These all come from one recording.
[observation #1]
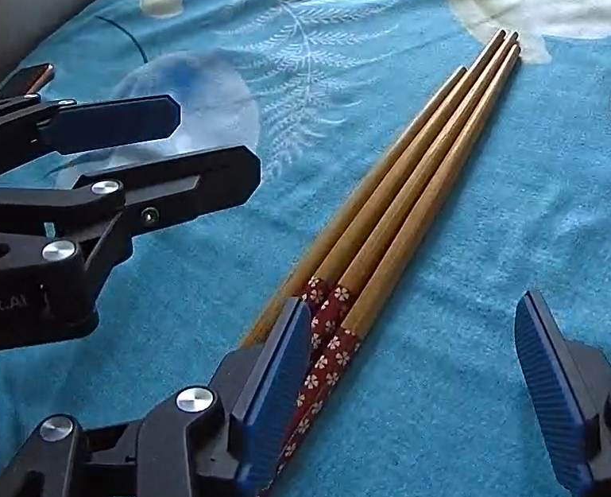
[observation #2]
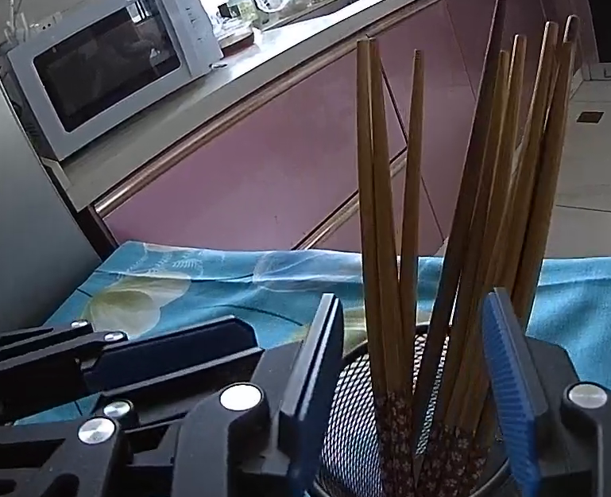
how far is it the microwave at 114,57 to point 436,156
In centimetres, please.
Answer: around 86.8 centimeters
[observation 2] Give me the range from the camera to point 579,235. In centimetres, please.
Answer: around 128.2 centimeters
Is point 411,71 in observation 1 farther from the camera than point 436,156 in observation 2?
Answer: no
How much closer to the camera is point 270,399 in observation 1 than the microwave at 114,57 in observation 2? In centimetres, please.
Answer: 77.6 centimeters
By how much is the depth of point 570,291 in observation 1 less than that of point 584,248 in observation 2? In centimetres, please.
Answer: 111.4 centimeters
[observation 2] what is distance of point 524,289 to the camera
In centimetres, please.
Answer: around 14.7 centimeters
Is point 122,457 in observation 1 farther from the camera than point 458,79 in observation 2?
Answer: no
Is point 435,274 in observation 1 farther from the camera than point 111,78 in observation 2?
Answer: no
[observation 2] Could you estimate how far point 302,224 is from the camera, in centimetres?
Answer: around 102.1 centimeters
